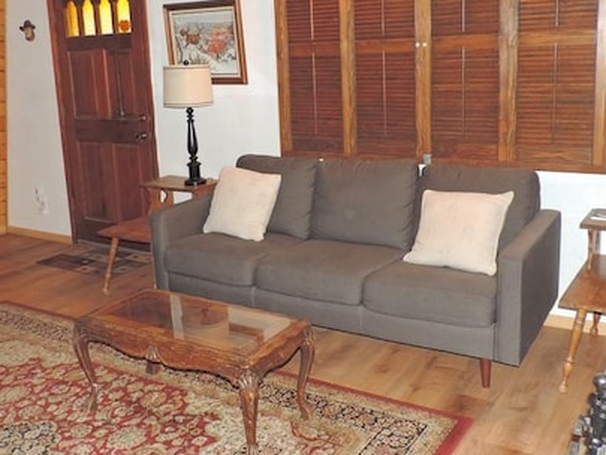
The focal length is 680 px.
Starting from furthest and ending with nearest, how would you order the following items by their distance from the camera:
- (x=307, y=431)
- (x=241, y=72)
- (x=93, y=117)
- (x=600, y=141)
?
1. (x=93, y=117)
2. (x=241, y=72)
3. (x=600, y=141)
4. (x=307, y=431)

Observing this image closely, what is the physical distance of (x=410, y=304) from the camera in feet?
10.0

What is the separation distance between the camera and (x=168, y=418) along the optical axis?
280 cm

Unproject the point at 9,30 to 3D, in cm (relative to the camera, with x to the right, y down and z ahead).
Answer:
(-244, -163, 544)

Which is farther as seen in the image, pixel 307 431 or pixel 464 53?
pixel 464 53

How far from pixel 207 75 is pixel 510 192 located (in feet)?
6.49

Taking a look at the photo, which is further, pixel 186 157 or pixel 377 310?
pixel 186 157

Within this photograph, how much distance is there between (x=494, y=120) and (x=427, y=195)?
0.57 metres

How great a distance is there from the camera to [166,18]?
4.55 m

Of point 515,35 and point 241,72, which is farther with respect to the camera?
point 241,72

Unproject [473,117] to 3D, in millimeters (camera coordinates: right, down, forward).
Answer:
(901, -585, 3608)

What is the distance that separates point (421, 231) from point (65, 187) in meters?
3.29

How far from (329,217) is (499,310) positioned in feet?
3.79

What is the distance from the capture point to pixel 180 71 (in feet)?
13.4

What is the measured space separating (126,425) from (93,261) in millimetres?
2422

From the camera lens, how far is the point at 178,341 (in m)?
2.56

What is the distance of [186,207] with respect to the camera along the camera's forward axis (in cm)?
387

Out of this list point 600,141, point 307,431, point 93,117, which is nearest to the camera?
point 307,431

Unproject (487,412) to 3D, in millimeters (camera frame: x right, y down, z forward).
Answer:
(741, 742, 2842)

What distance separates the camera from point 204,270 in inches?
142

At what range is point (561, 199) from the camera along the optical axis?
139 inches

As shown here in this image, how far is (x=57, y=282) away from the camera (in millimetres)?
4538

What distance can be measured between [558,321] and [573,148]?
0.90m
